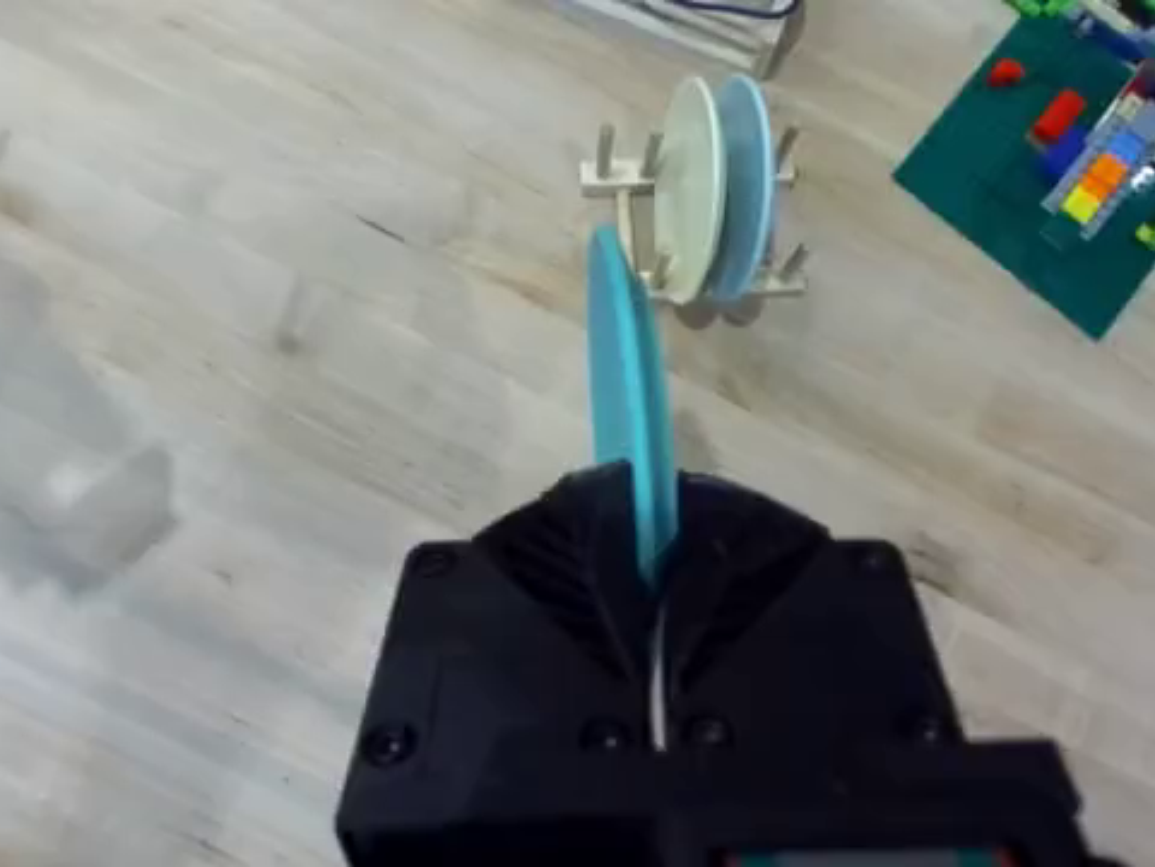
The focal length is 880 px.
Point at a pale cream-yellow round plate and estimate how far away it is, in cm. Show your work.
Location: (691, 157)
Endpoints: (687, 302), (693, 78)
Size in pixels = √((693 − 687)² + (302 − 78)²) = 224 px
Physical size ≈ 11.1 cm
Distance = focal length × physical size / size in pixels = 880 × 11.1 / 224 = 43.6 cm
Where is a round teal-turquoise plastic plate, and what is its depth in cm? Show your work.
Location: (739, 97)
Endpoints: (737, 300), (748, 79)
Size in pixels = √((748 − 737)² + (300 − 79)²) = 221 px
Physical size ≈ 10.6 cm
Distance = focal length × physical size / size in pixels = 880 × 10.6 / 221 = 42.2 cm
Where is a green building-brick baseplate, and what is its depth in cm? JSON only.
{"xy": [968, 172], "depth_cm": 54.1}
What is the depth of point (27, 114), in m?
0.504
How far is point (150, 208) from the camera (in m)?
0.502
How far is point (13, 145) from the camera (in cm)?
50.1
